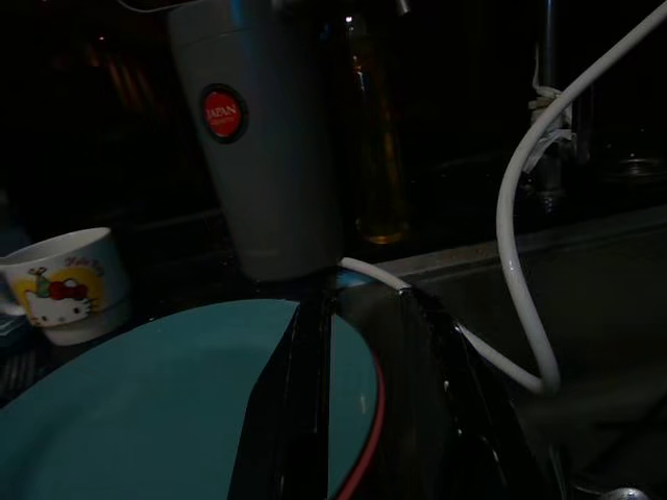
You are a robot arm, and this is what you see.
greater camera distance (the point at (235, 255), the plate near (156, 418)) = The point at (235, 255)
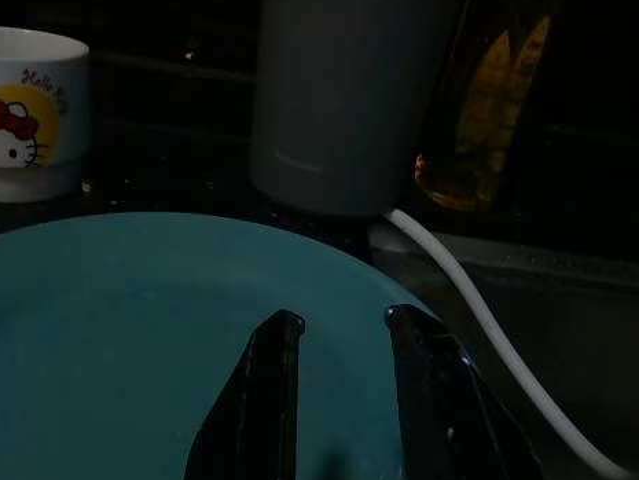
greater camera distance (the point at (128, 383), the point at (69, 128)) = The point at (69, 128)
